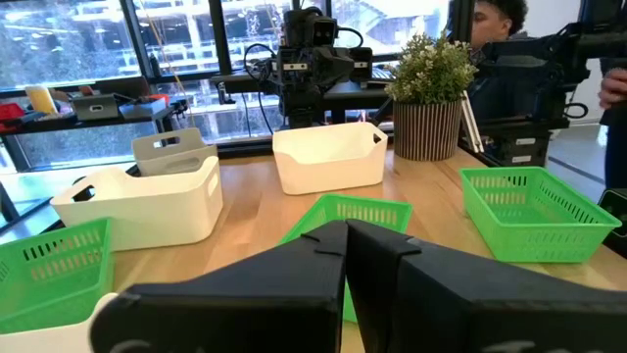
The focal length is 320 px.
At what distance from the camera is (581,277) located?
1.087ft

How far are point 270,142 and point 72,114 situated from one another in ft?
6.960

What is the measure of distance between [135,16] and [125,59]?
37.8 centimetres

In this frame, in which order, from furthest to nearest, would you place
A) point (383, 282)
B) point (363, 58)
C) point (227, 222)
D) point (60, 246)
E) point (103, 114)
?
point (103, 114) → point (363, 58) → point (227, 222) → point (60, 246) → point (383, 282)

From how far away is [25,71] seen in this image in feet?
8.464

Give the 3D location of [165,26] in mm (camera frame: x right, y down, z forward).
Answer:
(-1177, -1182, 2446)

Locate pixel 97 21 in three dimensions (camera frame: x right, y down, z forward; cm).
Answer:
(-175.3, -126.4, 251.2)

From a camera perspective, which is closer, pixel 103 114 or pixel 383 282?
pixel 383 282

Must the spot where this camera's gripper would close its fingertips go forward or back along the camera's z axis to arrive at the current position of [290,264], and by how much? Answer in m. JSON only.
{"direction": "back", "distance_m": 0.051}

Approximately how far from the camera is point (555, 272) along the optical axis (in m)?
0.341

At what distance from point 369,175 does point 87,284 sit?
447mm

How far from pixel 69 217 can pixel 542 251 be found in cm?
57.8

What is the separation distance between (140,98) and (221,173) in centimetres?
208.5

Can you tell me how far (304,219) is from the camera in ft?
1.235

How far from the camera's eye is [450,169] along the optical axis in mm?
628

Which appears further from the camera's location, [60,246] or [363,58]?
[363,58]

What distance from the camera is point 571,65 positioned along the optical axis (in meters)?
0.691

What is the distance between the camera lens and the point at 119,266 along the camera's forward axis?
416mm

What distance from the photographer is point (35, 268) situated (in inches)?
15.16

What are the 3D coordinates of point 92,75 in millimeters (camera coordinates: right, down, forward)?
(-1884, -867, 2643)

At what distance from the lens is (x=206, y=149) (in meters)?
0.592

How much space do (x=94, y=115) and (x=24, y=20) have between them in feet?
3.833

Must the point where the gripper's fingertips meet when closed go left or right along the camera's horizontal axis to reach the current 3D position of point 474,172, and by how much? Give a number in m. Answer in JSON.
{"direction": "right", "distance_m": 0.222}

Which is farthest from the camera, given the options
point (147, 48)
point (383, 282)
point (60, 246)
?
point (147, 48)

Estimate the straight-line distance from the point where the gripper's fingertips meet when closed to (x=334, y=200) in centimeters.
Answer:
31.5

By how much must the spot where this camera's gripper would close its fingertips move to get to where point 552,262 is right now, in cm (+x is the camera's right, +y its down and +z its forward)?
(25.3, 7.4, 24.1)
